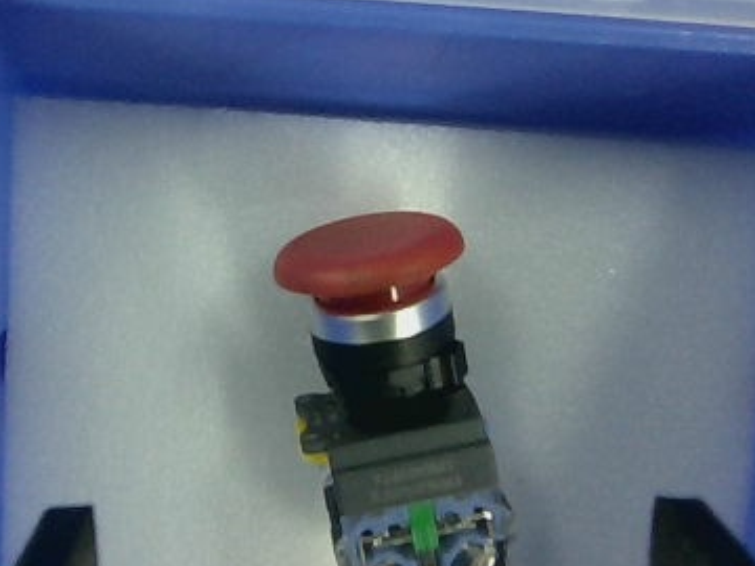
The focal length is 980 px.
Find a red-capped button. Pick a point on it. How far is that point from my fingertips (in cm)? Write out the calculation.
Where the fingertips would meet: pixel (369, 531), depth ≈ 16.0 cm
Red-capped button: pixel (374, 263), depth ≈ 18.9 cm
Ahead = object depth - fingertip depth = 18.9 - 16.0 = 2.9 cm
Right of the fingertips ≈ 0.3 cm
Down from the fingertips ≈ -4.2 cm
Total distance = √(ahead² + right² + down²) = √(2.9² + 0.3² + (-4.2)²) = 5.1 cm
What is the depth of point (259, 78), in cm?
20.5
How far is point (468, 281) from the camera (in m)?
0.227
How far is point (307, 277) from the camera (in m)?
0.193
